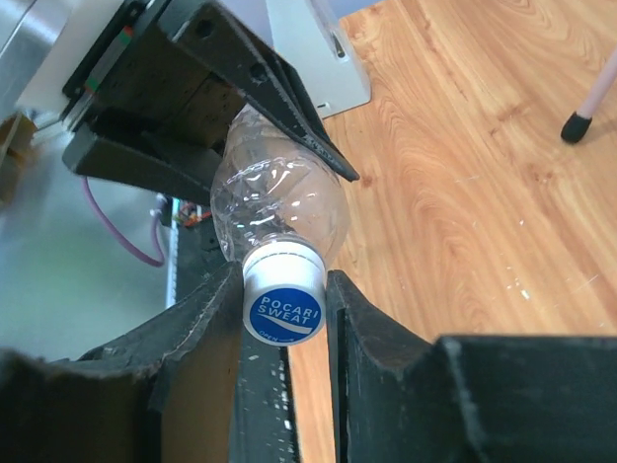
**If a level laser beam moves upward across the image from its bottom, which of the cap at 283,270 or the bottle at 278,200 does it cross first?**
the cap

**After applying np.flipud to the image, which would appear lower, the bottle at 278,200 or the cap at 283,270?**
the bottle

